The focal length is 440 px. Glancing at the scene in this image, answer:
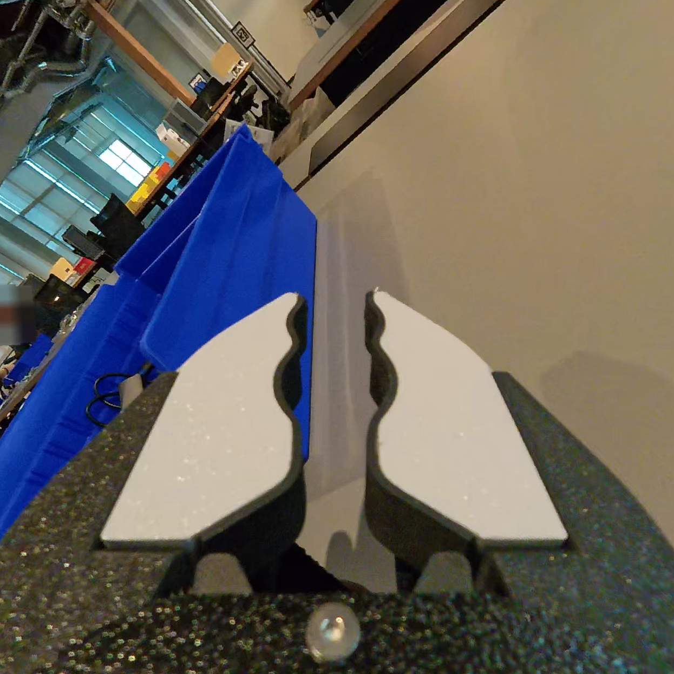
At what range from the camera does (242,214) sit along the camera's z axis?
285 mm

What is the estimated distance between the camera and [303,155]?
60.5 centimetres

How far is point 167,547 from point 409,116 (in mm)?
423

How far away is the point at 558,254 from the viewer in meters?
0.185

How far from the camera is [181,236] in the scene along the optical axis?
431 millimetres

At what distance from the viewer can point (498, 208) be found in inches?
9.11

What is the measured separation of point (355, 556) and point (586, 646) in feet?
0.431

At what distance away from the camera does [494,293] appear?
19.8 centimetres

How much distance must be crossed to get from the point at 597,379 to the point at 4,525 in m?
0.336

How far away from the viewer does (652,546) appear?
0.209 feet

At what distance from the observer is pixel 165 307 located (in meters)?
0.181

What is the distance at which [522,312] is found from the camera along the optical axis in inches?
7.13

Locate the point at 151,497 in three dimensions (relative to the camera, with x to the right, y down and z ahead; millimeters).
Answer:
(-29, 25, 69)

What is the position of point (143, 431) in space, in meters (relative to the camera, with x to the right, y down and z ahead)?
(-0.036, 0.017, 0.081)

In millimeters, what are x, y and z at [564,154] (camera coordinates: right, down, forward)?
(114, -92, 219)
